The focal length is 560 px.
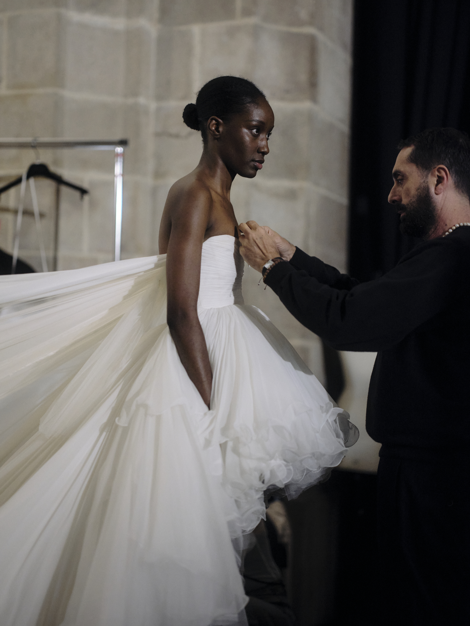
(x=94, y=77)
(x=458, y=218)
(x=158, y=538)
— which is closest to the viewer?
(x=158, y=538)

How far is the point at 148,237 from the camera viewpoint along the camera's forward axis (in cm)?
312

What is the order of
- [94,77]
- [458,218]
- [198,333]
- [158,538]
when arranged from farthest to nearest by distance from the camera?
1. [94,77]
2. [458,218]
3. [198,333]
4. [158,538]

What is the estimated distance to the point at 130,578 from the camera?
3.84ft

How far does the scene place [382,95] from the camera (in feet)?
10.5

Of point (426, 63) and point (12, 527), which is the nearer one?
point (12, 527)

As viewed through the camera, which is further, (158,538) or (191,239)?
(191,239)

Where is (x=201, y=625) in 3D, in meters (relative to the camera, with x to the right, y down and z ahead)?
(-0.07, 0.66, 1.17)

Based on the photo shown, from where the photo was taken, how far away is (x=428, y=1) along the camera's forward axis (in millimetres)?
3053

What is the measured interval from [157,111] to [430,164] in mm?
1878

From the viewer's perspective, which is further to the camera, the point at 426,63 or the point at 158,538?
the point at 426,63

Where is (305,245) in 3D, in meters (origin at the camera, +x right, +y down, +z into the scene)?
(0.38, -0.36, 2.97)

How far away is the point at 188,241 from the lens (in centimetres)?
140

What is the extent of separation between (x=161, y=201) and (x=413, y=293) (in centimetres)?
194

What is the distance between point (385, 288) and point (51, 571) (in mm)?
1062

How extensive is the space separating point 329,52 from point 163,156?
1094mm

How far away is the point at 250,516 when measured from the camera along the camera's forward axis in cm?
127

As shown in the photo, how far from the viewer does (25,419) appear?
1.53m

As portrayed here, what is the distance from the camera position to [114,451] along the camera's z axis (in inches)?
50.9

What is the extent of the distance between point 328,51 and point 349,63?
0.26 metres

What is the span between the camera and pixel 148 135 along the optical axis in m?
3.10

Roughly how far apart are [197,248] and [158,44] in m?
2.17

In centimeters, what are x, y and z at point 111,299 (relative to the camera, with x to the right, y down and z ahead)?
(-36, -4, 163)
